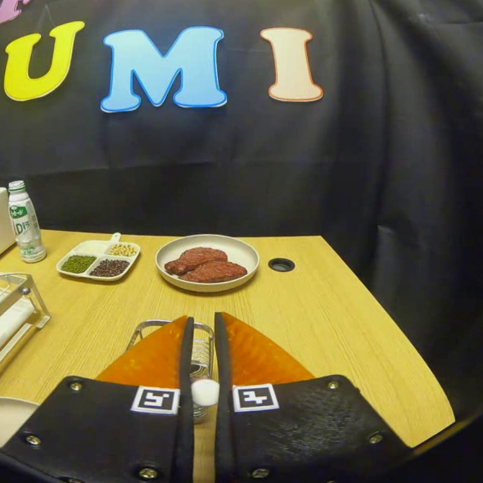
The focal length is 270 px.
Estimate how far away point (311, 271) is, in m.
0.495
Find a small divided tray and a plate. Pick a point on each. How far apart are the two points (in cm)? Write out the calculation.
Small divided tray: at (92, 248), depth ≈ 57.8 cm
Plate: at (242, 255), depth ≈ 55.8 cm
Gap in the image plane ≈ 34.0 cm
Depth gap = 57.8 - 55.8 = 2.0 cm
Distance = √(gap in the image plane² + depth gap²) = √(34.0² + 2.0²) = 34.1 cm
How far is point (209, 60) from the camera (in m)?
0.652
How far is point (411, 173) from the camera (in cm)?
62.2
